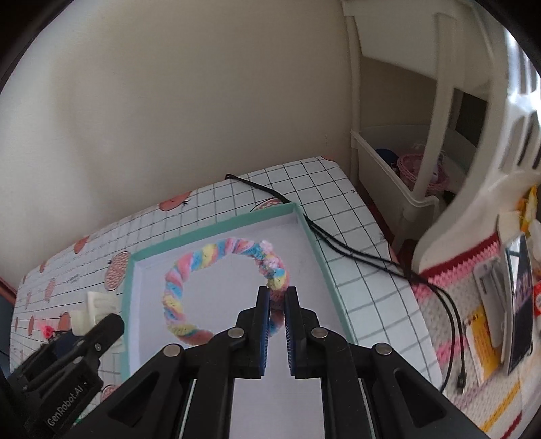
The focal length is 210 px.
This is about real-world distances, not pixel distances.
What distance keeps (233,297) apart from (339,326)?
0.334 ft

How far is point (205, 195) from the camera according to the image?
0.980ft

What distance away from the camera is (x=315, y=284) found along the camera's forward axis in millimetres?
186

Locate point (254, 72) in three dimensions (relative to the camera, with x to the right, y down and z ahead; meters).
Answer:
(-0.029, -0.253, 0.247)

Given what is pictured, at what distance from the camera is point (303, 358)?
0.067 m

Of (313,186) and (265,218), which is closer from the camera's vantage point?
(265,218)

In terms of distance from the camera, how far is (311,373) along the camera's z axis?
6.5 centimetres

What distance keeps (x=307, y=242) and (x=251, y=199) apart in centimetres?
10.7

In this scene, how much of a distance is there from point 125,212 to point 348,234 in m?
0.451

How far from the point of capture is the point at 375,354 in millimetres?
62

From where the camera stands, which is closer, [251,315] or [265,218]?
[251,315]

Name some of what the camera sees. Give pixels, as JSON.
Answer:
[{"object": "pastel braided headband", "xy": [203, 270]}]

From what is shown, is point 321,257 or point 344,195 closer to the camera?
point 321,257

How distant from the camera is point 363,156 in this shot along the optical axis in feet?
1.080

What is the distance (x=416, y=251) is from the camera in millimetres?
162

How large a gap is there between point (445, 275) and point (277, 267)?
0.182 meters

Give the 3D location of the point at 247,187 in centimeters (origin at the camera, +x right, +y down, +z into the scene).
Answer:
(-3.7, -7.0, 29.3)

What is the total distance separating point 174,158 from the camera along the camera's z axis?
0.333 meters
